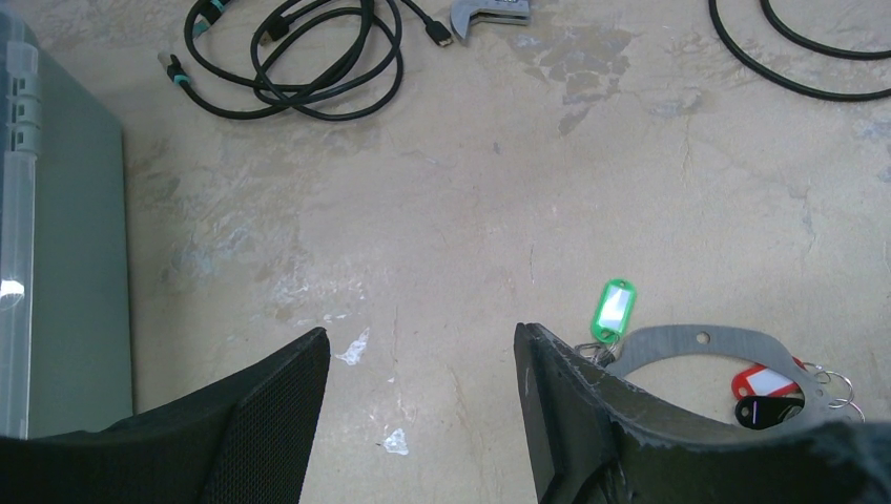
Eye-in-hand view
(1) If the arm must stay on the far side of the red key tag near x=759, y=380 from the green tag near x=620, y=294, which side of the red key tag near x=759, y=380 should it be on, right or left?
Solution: right
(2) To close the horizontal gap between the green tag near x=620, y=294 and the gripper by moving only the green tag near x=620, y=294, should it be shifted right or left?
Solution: left
